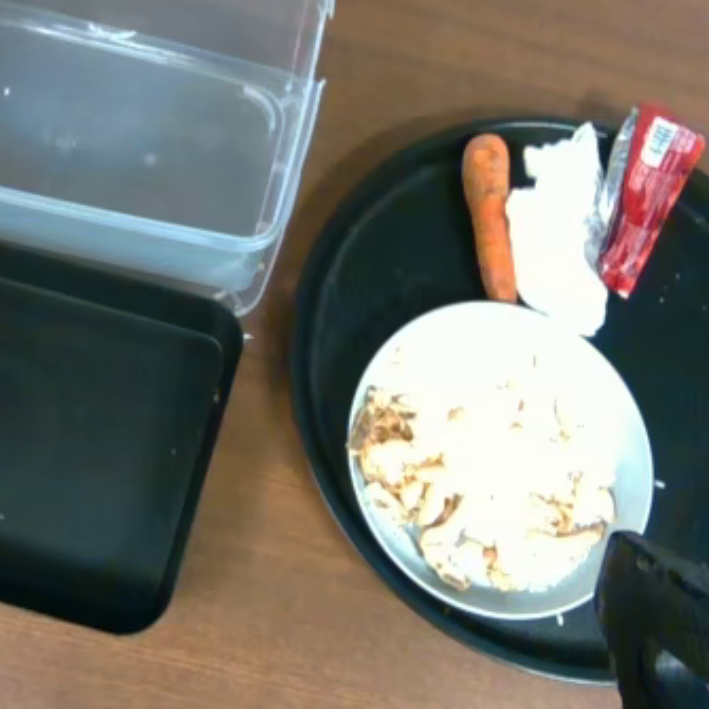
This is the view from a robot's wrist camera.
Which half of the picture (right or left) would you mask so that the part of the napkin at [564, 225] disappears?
right
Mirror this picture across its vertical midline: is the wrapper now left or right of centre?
left
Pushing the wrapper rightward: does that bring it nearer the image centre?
no
